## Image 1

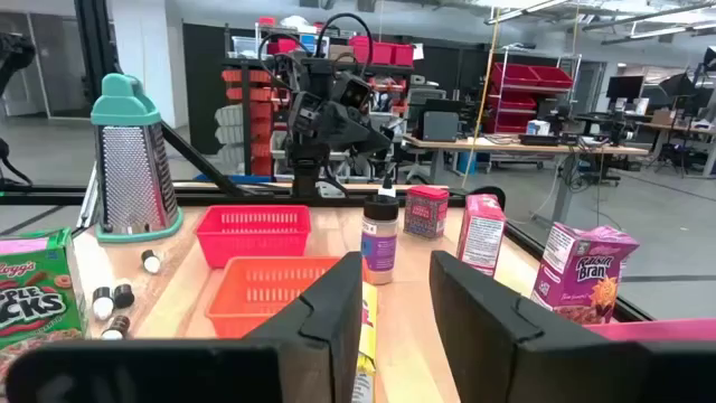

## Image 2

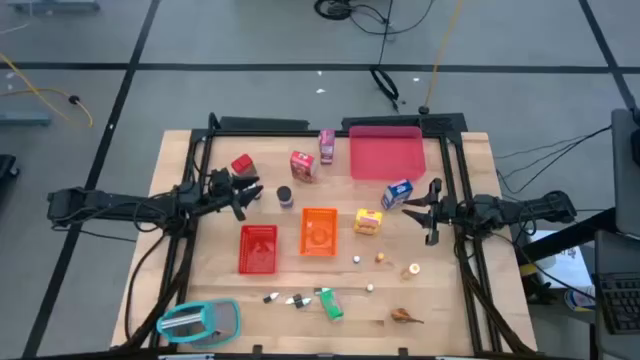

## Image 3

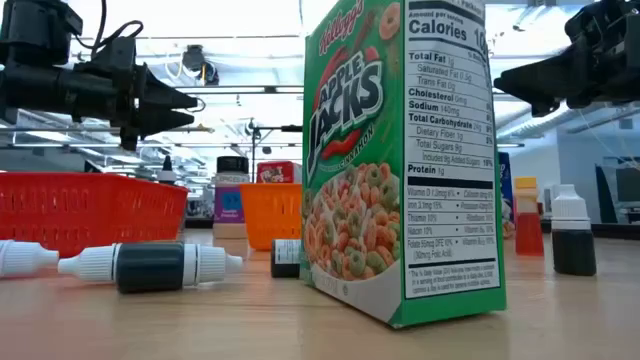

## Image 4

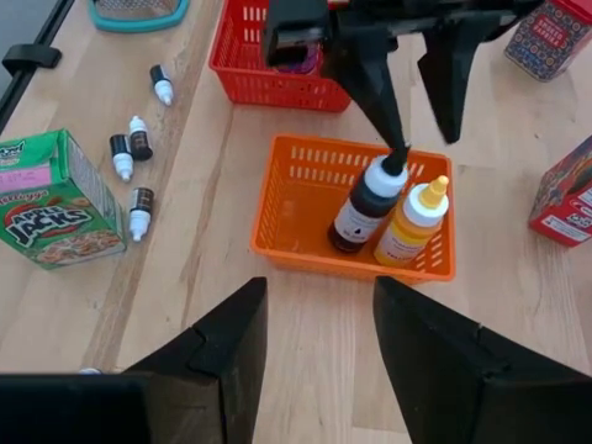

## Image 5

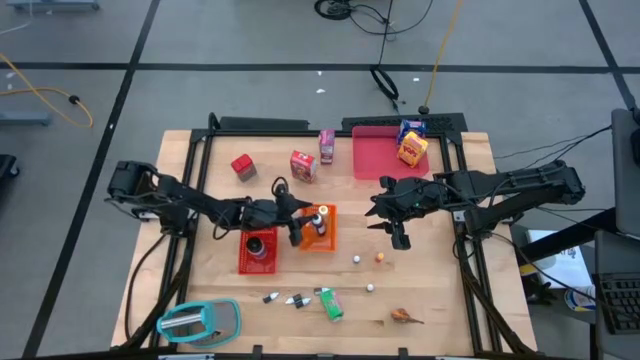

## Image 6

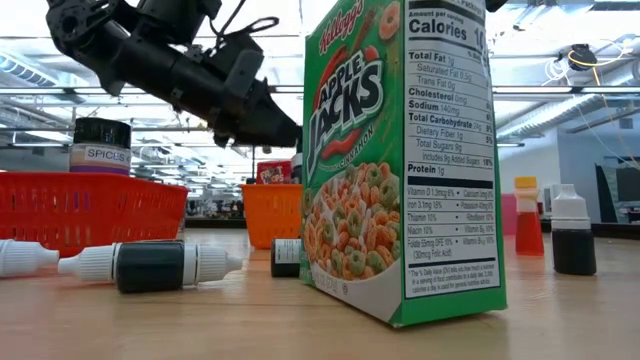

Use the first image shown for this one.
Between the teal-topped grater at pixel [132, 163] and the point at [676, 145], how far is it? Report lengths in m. In the real scene, the point at [676, 145] and the teal-topped grater at pixel [132, 163] are separated by 6.20 meters, point to point.
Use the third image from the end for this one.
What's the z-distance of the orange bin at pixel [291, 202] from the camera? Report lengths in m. Measured from the camera, the orange bin at pixel [291, 202] is 0.38 meters away.
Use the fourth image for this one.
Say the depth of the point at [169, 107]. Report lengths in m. Looking through the camera, the point at [169, 107] is about 0.42 meters away.
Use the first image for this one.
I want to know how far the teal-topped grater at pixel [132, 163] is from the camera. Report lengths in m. The teal-topped grater at pixel [132, 163] sits 0.54 meters from the camera.
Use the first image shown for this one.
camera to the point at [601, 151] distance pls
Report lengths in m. The scene depth at the point at [601, 151] is 2.43 meters.
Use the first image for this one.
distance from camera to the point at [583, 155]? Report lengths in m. The point at [583, 155] sits 2.61 meters from the camera.
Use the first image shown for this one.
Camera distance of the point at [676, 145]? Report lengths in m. The point at [676, 145] lies at roughly 4.72 meters from the camera.
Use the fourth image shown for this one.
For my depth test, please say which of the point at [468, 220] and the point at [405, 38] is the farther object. Comparing the point at [468, 220] with the point at [405, 38], the object at greater depth is the point at [405, 38].
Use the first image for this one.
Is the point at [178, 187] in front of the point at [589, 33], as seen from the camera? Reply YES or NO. YES.
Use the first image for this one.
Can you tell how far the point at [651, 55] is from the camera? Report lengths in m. In camera coordinates, the point at [651, 55] has a depth of 4.74 meters.
